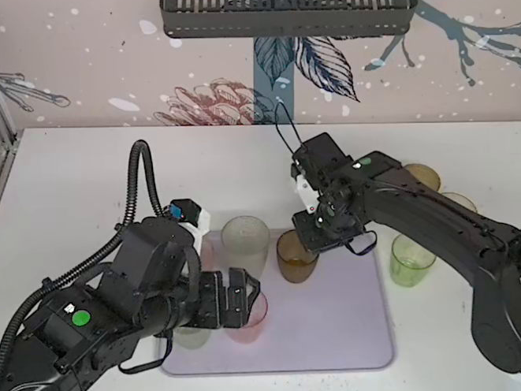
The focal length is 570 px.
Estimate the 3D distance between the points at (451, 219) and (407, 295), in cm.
39.2
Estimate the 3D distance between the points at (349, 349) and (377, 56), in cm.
57.4
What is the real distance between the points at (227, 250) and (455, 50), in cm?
61.4
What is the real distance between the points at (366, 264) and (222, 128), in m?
0.454
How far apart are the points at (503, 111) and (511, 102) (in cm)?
2.7
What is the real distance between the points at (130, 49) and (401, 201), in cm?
68.5
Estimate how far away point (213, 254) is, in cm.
94.4
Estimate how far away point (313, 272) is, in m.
0.979
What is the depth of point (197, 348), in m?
0.914
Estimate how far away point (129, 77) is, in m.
1.165
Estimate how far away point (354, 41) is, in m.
1.120
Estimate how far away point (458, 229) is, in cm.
59.9
